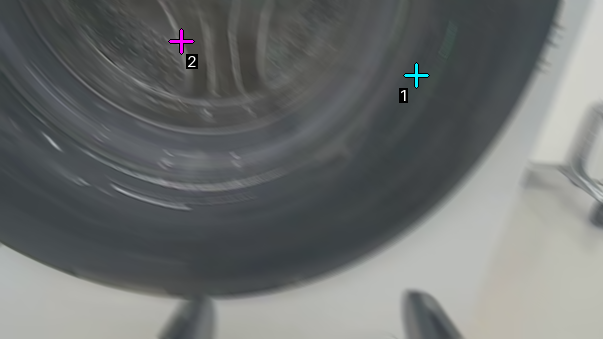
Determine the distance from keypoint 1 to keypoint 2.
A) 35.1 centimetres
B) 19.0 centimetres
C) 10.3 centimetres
B)

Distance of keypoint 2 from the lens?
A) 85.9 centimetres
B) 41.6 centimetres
B)

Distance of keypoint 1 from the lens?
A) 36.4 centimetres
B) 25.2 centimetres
A)

